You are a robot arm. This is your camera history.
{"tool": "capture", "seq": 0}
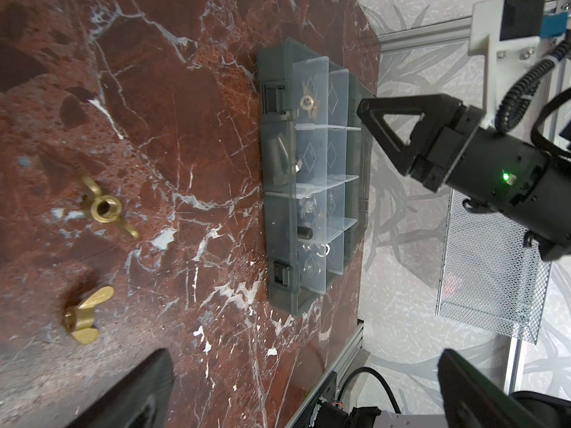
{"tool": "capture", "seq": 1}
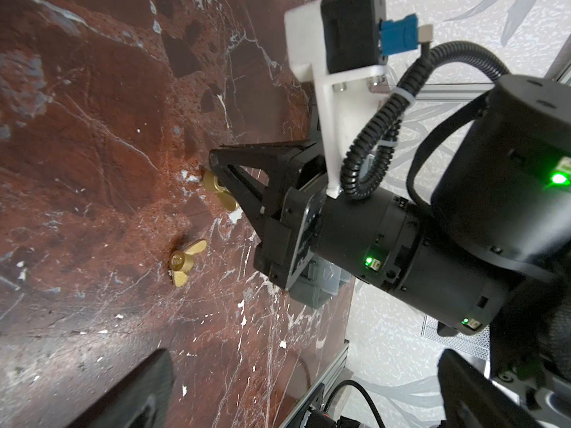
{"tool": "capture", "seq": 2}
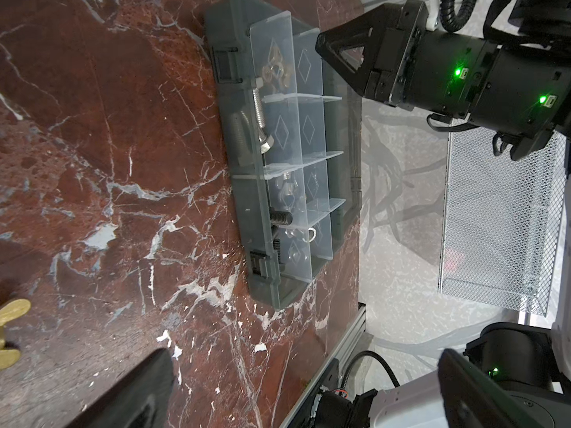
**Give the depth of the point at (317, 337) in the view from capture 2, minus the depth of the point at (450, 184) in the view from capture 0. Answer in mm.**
277 mm.

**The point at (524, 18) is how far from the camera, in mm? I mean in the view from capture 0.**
179 mm.

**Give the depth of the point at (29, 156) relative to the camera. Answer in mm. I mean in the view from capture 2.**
165 mm.

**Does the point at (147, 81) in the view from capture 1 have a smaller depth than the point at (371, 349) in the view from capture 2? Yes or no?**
Yes.

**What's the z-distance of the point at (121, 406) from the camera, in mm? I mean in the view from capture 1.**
72 mm.

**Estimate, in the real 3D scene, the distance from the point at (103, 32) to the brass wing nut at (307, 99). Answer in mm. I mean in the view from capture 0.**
206 mm.

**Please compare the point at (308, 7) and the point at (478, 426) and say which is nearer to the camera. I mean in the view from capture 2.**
The point at (478, 426).

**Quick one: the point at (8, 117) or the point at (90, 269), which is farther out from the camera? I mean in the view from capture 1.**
The point at (90, 269).

